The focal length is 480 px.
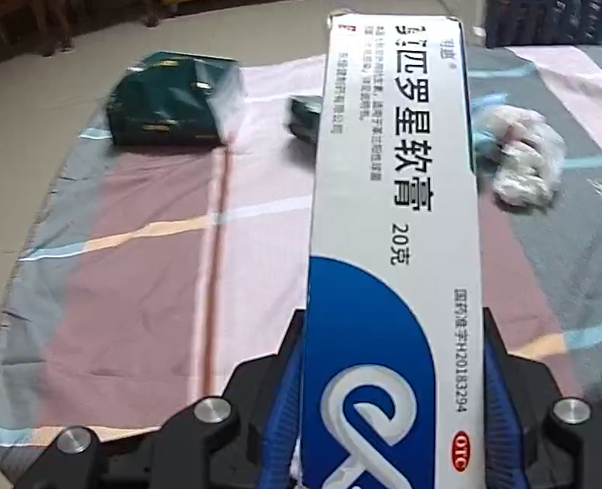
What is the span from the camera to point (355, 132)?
116mm

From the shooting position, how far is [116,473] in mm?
72

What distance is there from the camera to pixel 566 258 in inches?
14.16

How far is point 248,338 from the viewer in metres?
0.35

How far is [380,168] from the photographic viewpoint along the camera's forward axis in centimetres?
11.2

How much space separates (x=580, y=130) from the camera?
480 millimetres

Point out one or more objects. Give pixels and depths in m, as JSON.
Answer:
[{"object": "table", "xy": [139, 264], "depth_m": 0.418}, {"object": "small dark wrapper", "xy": [302, 116], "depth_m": 0.463}]

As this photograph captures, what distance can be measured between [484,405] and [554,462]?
0.03 meters

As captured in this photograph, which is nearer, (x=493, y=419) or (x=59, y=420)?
(x=493, y=419)

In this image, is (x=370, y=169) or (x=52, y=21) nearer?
(x=370, y=169)

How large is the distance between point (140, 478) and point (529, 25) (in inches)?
71.99

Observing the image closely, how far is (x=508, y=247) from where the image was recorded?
0.38m

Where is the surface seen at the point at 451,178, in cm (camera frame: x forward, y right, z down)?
(11.0, 3.6, -1.6)

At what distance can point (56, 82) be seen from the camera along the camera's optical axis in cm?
194.7

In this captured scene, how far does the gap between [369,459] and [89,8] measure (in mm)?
3035

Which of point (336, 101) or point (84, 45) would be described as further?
point (84, 45)

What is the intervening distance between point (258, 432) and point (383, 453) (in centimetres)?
2.9

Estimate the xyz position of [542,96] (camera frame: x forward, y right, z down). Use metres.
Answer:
(0.538, 0.310, -0.192)
